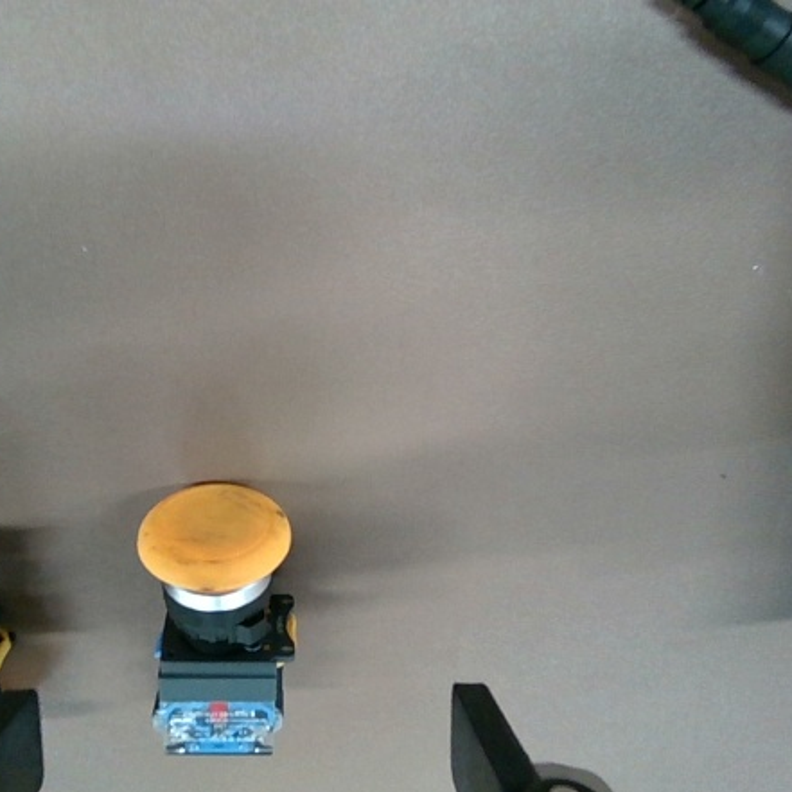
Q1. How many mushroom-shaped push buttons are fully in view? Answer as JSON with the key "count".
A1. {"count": 1}

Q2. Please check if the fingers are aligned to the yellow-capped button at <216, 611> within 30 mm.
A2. Yep

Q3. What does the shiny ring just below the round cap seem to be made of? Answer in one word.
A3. Metal

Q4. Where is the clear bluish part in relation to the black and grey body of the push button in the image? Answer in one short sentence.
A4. The clear bluish part is below the black and grey body.

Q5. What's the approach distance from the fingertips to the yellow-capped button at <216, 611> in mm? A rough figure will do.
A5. 14 mm

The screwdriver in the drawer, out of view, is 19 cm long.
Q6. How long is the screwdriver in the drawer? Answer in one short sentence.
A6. The screwdriver in the drawer is 19 cm long.

